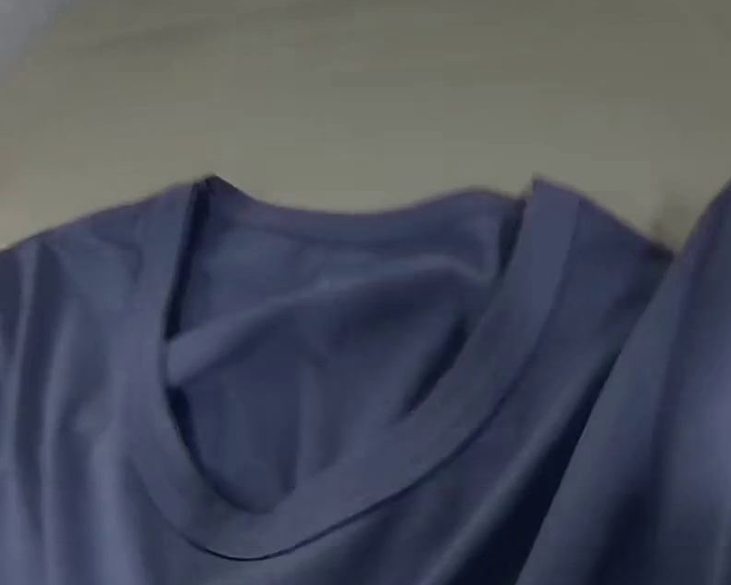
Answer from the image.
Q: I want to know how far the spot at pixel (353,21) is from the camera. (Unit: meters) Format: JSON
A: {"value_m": 0.309}
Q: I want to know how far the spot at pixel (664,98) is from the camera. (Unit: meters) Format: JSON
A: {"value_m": 0.216}
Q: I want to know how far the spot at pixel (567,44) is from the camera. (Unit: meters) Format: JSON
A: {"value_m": 0.255}
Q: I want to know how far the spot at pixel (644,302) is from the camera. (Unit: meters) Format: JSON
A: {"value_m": 0.154}
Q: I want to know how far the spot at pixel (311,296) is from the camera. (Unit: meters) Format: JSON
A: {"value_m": 0.185}
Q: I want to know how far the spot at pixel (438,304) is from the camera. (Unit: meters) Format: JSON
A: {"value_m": 0.171}
